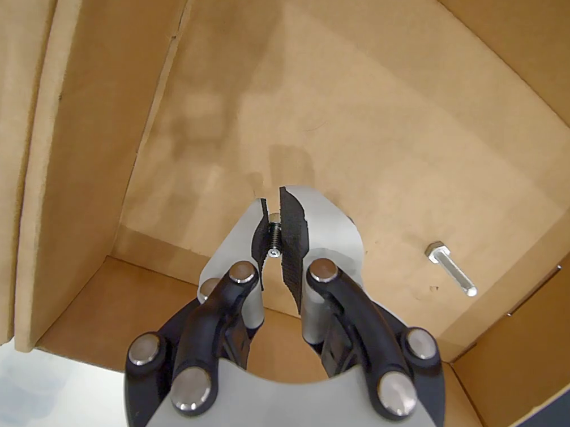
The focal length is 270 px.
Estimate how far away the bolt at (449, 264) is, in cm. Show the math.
True size ≈ 4.0 cm
Edges: (430, 245), (476, 291)
Size in pixels = √((476 - 430)² + (291 - 245)²) = 65 px
Depth = focal length · true size / size in pixels = 270 · 4.0 / 65 = 16.6 cm
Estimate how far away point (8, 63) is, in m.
0.061
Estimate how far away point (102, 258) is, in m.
0.151
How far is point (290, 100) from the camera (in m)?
0.134
